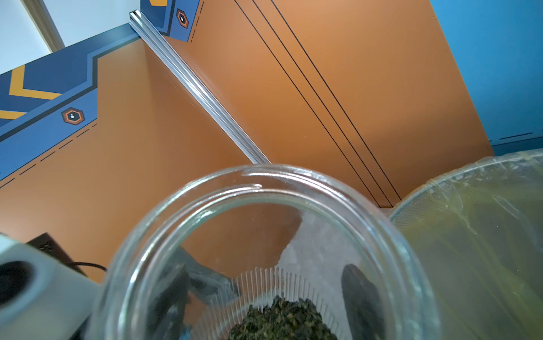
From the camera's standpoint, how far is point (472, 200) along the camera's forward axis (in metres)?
0.220

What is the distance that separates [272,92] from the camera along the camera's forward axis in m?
0.555

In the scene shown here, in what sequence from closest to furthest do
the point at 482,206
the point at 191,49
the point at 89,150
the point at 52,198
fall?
the point at 482,206
the point at 52,198
the point at 89,150
the point at 191,49

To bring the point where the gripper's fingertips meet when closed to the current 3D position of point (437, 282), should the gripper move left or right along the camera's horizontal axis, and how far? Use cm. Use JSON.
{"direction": "right", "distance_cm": 21.3}

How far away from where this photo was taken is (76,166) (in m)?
0.506

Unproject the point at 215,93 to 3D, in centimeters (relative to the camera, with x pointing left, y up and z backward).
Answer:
(18.9, 25.0, -70.9)

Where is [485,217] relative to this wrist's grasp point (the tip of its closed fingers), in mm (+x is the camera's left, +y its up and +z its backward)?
(-251, -4, -122)

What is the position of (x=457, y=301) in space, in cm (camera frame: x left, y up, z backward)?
(-23.9, -15.7, -23.6)

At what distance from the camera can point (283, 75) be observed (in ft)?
1.634

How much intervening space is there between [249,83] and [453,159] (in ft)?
1.759

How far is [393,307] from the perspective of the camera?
66 mm

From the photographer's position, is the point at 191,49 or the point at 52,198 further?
the point at 191,49

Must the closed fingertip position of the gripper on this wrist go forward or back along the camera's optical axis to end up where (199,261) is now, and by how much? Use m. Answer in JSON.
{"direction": "forward", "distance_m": 0.020}

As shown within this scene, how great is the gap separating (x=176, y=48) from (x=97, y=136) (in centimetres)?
36.2

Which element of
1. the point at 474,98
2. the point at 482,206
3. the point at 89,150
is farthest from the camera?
the point at 89,150

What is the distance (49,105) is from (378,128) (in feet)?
2.757

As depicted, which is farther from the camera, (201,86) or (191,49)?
(201,86)

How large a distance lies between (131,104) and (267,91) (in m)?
0.430

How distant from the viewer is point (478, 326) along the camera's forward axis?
23.7 centimetres

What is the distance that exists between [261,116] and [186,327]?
1.948 ft

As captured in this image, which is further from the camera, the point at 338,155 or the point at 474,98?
the point at 338,155

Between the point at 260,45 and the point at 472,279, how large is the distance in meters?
0.549

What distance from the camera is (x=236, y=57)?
0.544 m

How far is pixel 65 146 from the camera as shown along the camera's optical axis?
501mm

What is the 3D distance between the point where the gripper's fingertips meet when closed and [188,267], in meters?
0.045

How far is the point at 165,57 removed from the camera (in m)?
0.669

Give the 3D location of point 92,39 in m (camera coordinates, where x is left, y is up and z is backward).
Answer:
(0.525, 0.357, -0.574)
